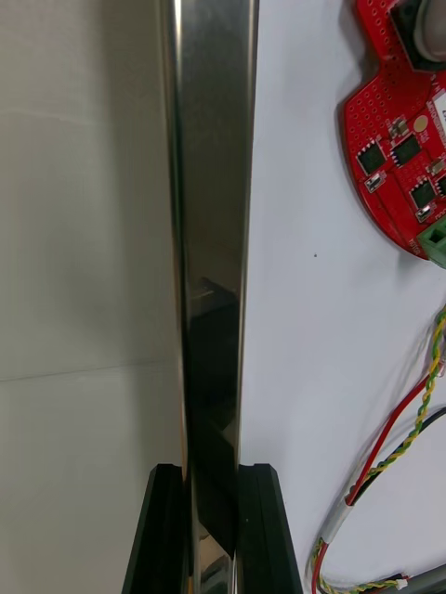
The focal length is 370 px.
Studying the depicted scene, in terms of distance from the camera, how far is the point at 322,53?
0.298 feet

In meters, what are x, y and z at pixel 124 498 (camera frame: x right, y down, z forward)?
(-0.036, 0.079, 0.142)

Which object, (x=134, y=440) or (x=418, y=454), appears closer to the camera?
(x=134, y=440)

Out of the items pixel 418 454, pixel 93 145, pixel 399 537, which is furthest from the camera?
pixel 399 537

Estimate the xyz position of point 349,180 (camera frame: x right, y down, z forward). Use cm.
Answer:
(4.0, -3.4, 10.8)

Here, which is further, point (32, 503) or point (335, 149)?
point (32, 503)

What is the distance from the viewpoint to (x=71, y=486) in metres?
0.133

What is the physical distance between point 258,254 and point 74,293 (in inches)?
2.13

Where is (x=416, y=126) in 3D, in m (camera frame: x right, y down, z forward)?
(0.058, -0.049, 0.105)

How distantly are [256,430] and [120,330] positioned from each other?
0.230 ft

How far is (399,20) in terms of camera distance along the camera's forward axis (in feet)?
0.301

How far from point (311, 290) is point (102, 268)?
0.066 m

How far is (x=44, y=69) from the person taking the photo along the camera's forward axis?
0.259 feet

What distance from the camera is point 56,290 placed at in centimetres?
10.0

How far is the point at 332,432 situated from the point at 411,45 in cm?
13.8

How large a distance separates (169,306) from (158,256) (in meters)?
0.016

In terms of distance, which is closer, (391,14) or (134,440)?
(391,14)

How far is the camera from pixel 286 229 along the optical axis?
10.9 cm

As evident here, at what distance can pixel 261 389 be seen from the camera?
0.135 metres

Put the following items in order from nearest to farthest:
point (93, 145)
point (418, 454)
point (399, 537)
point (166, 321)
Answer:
point (93, 145)
point (166, 321)
point (418, 454)
point (399, 537)

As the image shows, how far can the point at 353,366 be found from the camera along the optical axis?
0.141 metres

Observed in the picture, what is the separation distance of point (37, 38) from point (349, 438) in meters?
0.174

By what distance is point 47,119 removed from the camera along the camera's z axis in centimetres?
8.3
